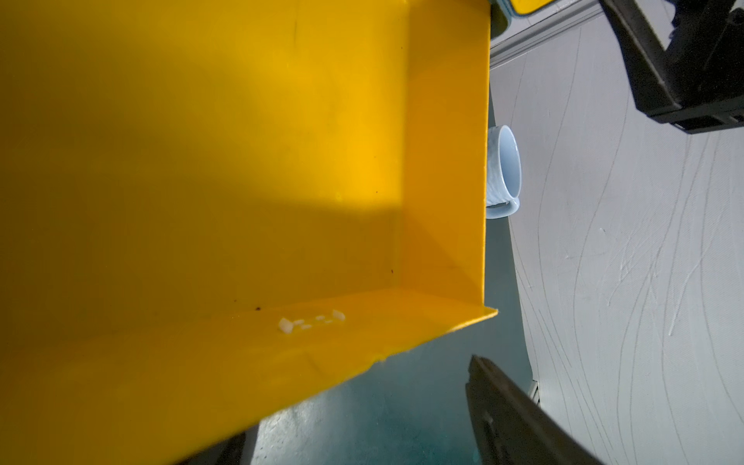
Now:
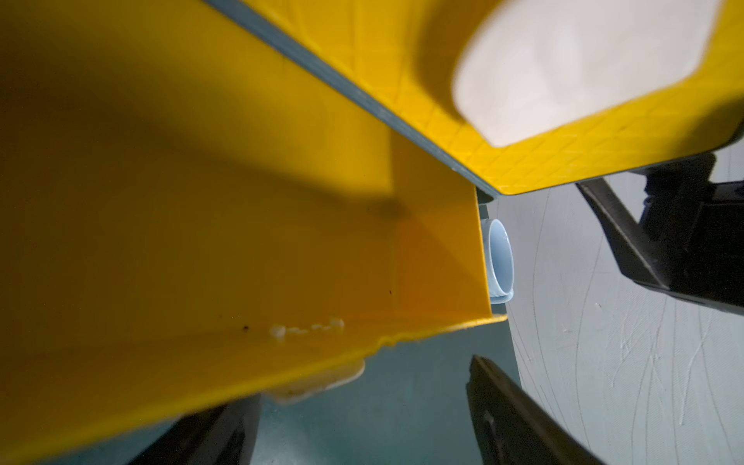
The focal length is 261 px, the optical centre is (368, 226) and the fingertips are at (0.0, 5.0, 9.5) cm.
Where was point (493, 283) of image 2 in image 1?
[499, 185]
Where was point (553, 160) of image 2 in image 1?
out of view
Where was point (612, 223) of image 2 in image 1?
[631, 36]
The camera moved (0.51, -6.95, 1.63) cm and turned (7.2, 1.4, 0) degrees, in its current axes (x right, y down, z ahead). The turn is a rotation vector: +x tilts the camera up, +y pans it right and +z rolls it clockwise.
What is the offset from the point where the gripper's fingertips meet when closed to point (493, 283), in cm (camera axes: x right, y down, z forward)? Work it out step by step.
Match in image 1: (499, 185)
Lens distortion: small, but non-square pixels can throw off triangulation
Estimated depth ~ 29.8 cm
Right of the camera ~ 14.3 cm
Down from the camera ~ 6.1 cm
Offset = (right, down, depth) - fingertips = (14.3, 6.1, 29.8) - (0.0, 5.0, 9.5) = (14.3, 1.1, 20.3) cm
Between the fingers? no
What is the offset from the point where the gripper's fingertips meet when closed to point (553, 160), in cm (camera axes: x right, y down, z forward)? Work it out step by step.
Match in image 1: out of view, so can't triangulate
Estimated depth ~ 9.1 cm
Right of the camera = (x - centre x) * depth / focal length = (553 - 368) * 9.1 / 261 = 6.5 cm
Down from the camera = (y - centre y) * depth / focal length = (160 - 226) * 9.1 / 261 = -2.3 cm
Offset = (right, down, depth) - fingertips = (6.5, -2.3, 9.1) - (0.0, 5.0, 9.5) = (6.5, -7.3, -0.4) cm
Between the fingers? no
